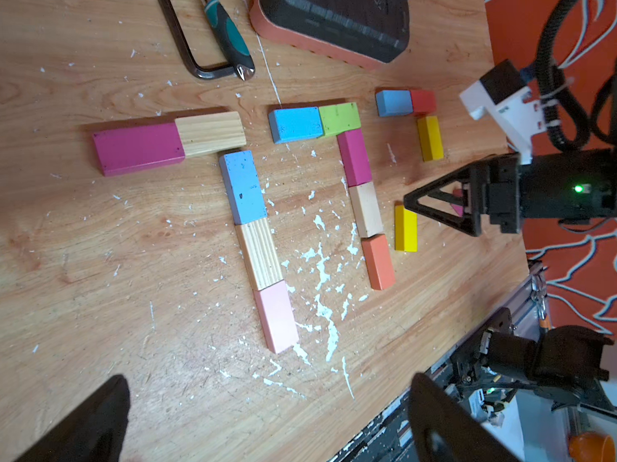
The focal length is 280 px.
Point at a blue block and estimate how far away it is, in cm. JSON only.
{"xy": [237, 166], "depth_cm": 25.5}
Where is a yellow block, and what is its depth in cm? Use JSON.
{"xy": [428, 124], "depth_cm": 41.3}
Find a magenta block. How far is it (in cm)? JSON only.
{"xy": [139, 148], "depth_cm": 21.4}
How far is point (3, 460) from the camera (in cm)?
18.0
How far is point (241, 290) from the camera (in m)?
0.267
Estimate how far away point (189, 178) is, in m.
0.247
